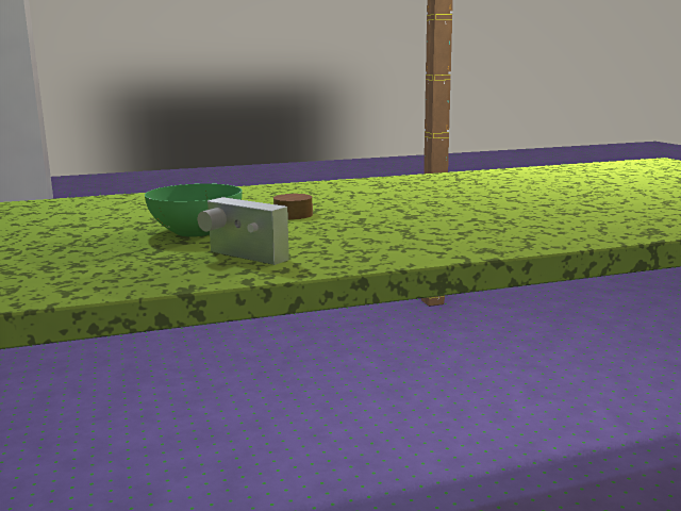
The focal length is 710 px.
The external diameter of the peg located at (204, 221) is 2.0 centimeters.
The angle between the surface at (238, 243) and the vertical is 0 deg.
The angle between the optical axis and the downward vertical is 74 deg.
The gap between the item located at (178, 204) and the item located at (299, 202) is 5.8 centimeters.
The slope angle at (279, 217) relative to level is 90 deg.
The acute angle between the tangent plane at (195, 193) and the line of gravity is 14 deg.
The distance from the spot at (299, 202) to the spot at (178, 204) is 16.8 centimeters.
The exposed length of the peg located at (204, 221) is 2.0 centimeters.
